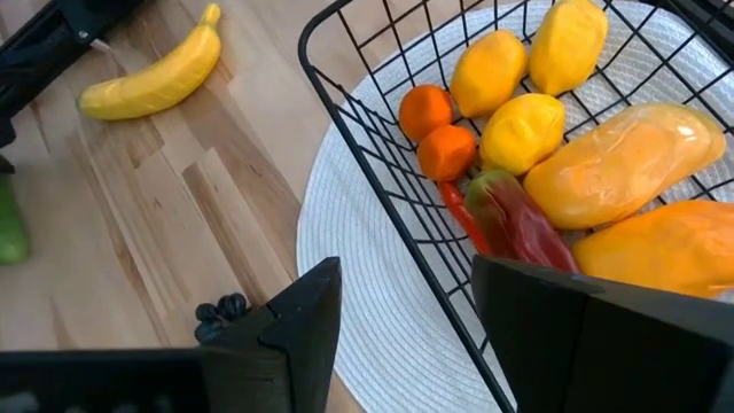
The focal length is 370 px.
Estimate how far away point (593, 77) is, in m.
0.286
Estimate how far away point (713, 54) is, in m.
0.261
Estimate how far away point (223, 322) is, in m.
0.300
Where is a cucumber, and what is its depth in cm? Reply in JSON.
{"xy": [14, 235], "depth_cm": 39.1}
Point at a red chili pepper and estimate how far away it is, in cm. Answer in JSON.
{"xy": [523, 239], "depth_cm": 23.5}
